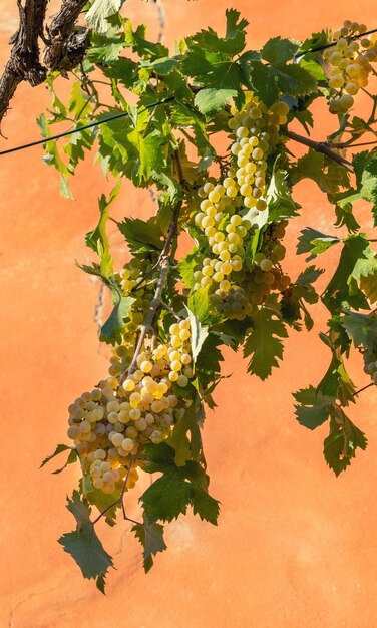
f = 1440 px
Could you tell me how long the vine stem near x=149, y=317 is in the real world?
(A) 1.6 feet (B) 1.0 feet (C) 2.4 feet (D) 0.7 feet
(A)
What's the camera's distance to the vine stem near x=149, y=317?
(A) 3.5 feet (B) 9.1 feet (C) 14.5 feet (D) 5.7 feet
(D)
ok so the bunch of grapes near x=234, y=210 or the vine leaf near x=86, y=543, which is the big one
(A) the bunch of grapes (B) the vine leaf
(A)
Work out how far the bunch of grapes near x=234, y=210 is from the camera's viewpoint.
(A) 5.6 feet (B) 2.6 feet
(A)
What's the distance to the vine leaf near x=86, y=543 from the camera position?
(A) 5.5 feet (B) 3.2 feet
(A)
